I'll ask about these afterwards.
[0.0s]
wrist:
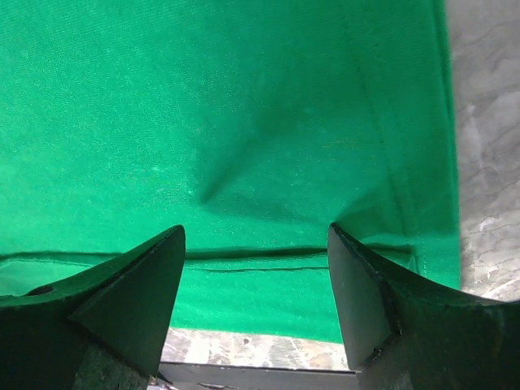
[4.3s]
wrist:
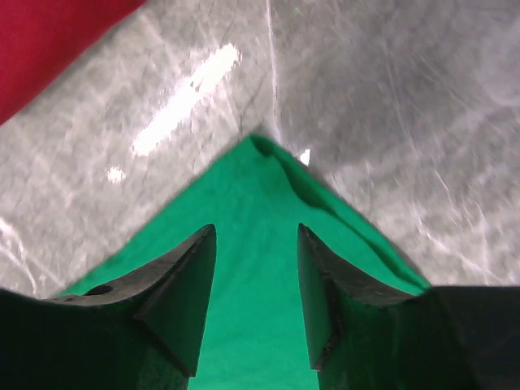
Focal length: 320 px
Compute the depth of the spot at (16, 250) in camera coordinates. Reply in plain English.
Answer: Around 25.2 centimeters.
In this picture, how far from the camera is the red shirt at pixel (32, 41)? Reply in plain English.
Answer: Close to 11.4 centimeters.
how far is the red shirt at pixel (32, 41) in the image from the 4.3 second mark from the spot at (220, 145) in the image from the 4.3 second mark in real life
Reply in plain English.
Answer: Straight line: 8.5 centimeters.
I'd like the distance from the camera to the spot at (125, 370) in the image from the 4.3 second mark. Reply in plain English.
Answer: Roughly 6.2 centimeters from the viewpoint.
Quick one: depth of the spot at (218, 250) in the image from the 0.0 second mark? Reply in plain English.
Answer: It's about 18.2 centimeters away.
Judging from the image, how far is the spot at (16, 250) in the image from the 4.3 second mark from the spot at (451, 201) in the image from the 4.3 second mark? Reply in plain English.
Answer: approx 31.0 centimeters
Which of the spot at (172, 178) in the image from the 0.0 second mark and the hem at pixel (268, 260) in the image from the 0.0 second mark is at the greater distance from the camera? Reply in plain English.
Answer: The hem at pixel (268, 260) in the image from the 0.0 second mark is further.
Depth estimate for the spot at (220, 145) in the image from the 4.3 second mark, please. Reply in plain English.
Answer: It's 16.6 centimeters away.
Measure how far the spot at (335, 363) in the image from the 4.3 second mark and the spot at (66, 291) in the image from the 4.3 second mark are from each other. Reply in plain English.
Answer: Somewhere around 28.2 centimeters.
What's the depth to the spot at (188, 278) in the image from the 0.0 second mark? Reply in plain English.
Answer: It's 20.9 centimeters away.
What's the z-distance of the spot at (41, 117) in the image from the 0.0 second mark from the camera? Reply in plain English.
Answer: Somewhere near 14.3 centimeters.
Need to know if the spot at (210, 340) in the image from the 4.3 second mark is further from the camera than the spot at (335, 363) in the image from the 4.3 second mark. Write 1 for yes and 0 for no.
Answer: 1
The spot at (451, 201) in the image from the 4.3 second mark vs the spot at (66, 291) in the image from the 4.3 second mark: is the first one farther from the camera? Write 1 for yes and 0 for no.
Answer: 0
